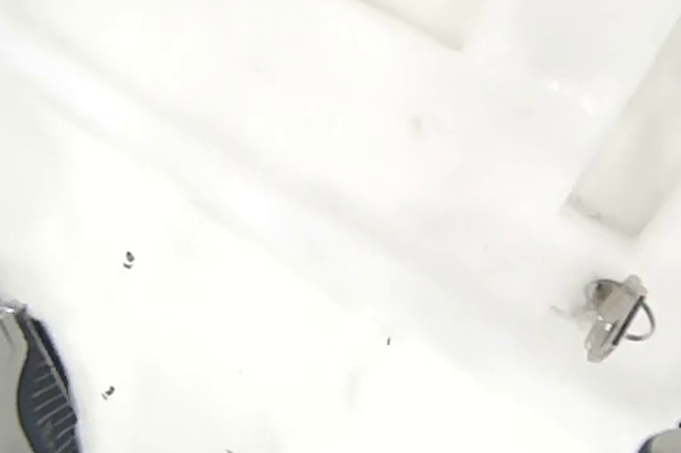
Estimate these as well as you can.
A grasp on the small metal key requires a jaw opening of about 1.7 cm.
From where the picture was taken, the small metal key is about 17.3 cm away.
